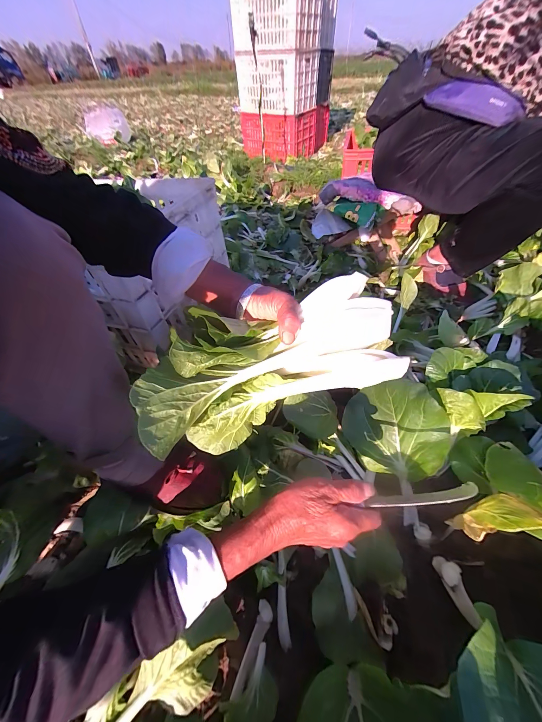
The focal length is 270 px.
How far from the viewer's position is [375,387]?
401 millimetres

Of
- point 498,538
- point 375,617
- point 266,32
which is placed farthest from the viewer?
point 266,32

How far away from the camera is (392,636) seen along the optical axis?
335mm

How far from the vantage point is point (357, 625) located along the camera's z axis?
1.163ft

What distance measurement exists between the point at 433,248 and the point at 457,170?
0.760 feet

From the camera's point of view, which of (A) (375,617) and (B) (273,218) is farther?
(B) (273,218)

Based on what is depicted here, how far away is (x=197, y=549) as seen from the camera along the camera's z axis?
0.24m

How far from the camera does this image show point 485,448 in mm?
369

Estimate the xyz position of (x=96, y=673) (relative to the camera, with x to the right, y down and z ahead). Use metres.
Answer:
(-0.117, 0.209, 0.181)

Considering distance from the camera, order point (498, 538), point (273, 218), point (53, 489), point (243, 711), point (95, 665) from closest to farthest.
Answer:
point (95, 665), point (243, 711), point (498, 538), point (53, 489), point (273, 218)

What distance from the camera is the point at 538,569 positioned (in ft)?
1.22

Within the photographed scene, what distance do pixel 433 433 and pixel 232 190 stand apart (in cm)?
152.5

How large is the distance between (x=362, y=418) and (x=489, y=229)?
2.043 ft

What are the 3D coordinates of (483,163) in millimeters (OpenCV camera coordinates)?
(455, -425, 581)

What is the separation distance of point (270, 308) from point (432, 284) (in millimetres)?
728

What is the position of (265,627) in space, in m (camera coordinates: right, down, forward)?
(-0.007, 0.342, 0.348)

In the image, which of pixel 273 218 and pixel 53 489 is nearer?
pixel 53 489

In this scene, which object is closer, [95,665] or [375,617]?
[95,665]

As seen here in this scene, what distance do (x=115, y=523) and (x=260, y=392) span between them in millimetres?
314

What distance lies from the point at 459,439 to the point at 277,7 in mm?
2226

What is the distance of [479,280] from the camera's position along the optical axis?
757 mm

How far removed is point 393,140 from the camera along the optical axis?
0.70 m

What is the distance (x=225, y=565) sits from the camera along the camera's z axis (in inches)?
8.98
